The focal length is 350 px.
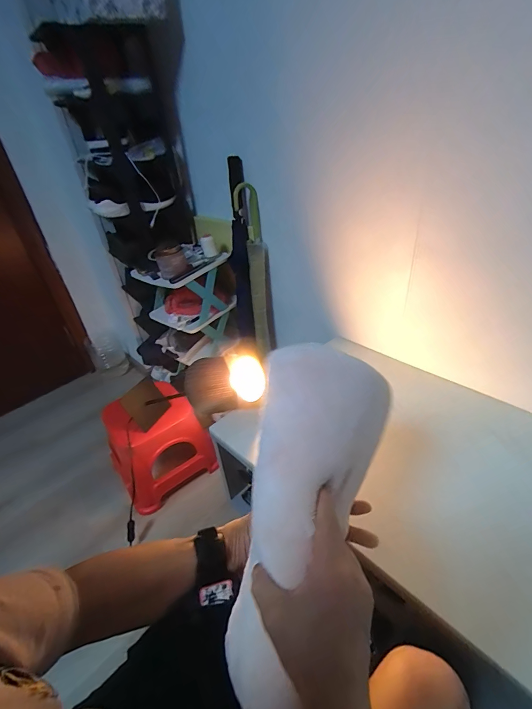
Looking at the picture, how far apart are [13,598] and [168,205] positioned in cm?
111.6

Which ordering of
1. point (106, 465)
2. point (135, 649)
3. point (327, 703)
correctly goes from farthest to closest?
1. point (106, 465)
2. point (135, 649)
3. point (327, 703)

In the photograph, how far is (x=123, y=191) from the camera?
3.485ft

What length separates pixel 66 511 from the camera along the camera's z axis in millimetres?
1091

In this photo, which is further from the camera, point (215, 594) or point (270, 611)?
point (215, 594)

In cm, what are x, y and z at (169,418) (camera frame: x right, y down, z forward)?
(-29.4, 19.6, 105.5)

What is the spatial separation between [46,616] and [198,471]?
897 millimetres

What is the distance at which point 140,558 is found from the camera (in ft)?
1.316

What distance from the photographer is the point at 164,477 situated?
1.094 meters

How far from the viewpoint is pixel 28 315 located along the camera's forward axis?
1.530 m

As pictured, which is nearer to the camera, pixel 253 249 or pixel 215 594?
pixel 215 594

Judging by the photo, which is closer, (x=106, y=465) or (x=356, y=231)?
(x=356, y=231)

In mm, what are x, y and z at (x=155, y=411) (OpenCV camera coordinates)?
(-341, 178, 1071)

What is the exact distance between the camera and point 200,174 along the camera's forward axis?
47.20 inches

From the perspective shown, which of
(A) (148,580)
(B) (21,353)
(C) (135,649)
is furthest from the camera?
(B) (21,353)

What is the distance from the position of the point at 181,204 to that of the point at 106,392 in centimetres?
84.7

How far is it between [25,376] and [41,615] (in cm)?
163.5

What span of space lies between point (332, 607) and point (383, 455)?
45.5cm

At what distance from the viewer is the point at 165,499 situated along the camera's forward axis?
1109mm

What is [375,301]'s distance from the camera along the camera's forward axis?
102.2 centimetres

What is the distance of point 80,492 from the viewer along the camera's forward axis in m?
1.150

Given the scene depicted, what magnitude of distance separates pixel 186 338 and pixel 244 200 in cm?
49.7

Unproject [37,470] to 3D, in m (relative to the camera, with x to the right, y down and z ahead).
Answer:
(-0.809, 0.412, 1.227)
